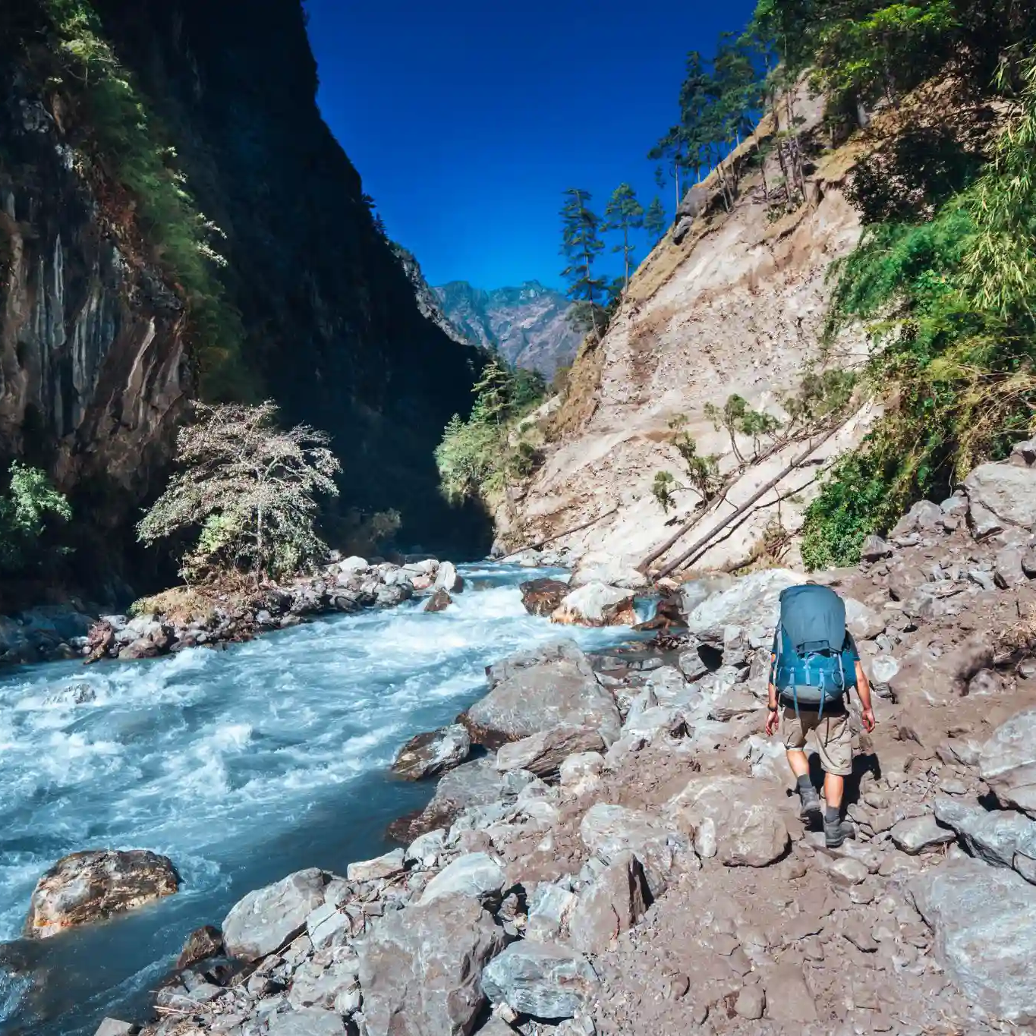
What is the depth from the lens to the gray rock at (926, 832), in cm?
363.9
